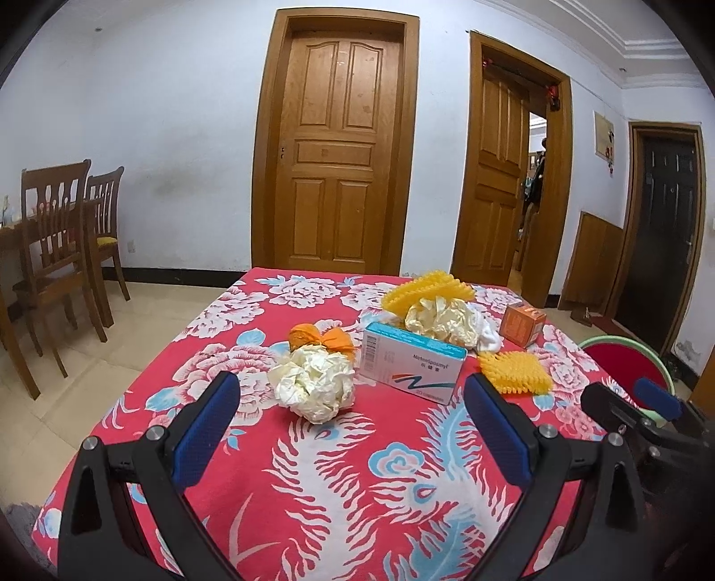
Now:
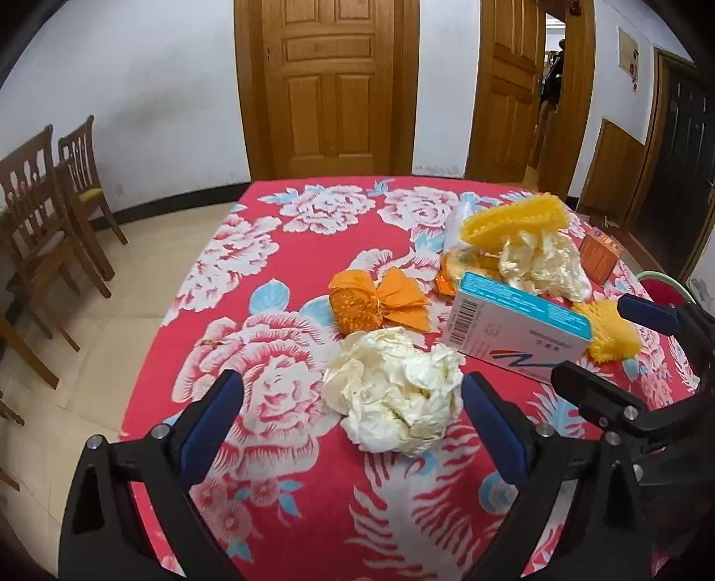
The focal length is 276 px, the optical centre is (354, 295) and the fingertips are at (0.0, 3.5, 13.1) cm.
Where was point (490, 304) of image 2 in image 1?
[383, 337]
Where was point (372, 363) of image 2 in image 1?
[301, 361]
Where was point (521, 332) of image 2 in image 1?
[408, 358]
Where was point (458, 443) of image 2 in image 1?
[357, 426]
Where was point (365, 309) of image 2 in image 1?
[309, 344]
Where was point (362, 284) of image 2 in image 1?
[310, 331]
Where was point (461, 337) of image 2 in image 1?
[371, 366]
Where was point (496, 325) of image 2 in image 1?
[390, 353]
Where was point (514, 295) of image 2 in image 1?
[403, 334]
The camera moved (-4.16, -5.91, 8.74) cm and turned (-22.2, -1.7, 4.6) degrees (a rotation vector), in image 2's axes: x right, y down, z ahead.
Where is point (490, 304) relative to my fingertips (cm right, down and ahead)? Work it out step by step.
Same point in image 1: (383, 337)
Lens distortion: too large to triangulate
Depth by eye ~ 13.2 cm
Right of the camera ~ 7.1 cm
Down from the camera ~ 0.5 cm
Offset = (right, down, depth) - fingertips = (7.1, 0.5, 13.2) - (0.0, 3.5, 13.1) = (7.1, -3.0, 0.1) cm
Between the fingers? no
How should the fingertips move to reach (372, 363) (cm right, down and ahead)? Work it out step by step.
Same point in image 1: (301, 361)
Lens distortion: small
With the camera's turn undone = (301, 361) rotated by (22.2, 1.7, -4.6) degrees = (311, 256)
Disparity in y = 256 - 363 = -107 px
Pixels from centre = 256 - 295 = -39 px
Depth = (focal length * move down - pixels from centre * move ahead) / disparity = (276 * (-5.91) - (-39) * 8.74) / (-107) = (-1631.16 - (-340.86)) / (-107) = -1290.3 / (-107) = 12.1 cm
Right of the camera = (x - centre x) * depth / focal length = (372 - 354) * 12.1 / 276 = 0.8 cm
Down from the camera = (y - centre y) * depth / focal length = (363 - 295) * 12.1 / 276 = 3.0 cm
Offset = (right, down, depth) - fingertips = (0.8, 3.0, 12.1) - (0.0, 3.5, 13.1) = (0.8, -0.5, -1.0) cm
Between the fingers? yes
